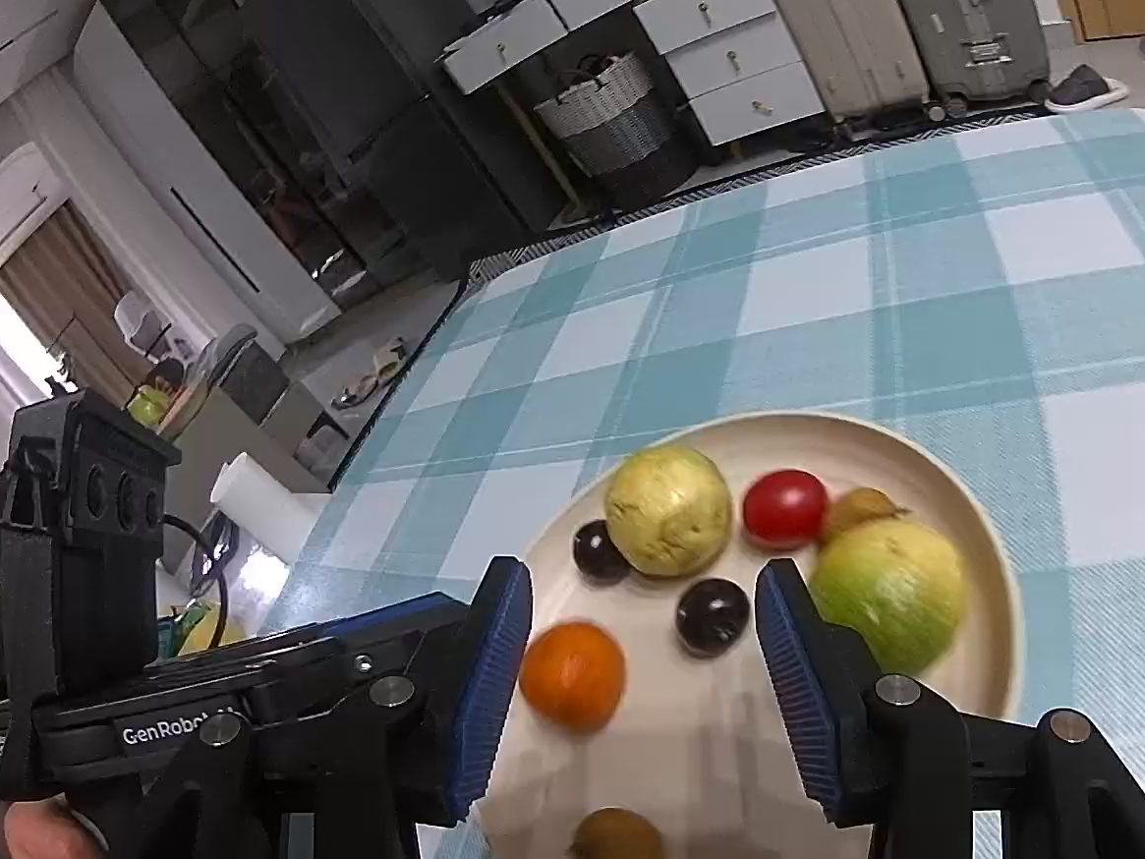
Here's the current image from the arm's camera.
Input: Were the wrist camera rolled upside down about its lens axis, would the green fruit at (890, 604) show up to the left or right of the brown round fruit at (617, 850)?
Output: left
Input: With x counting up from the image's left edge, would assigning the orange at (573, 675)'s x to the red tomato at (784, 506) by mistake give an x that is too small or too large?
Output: too small
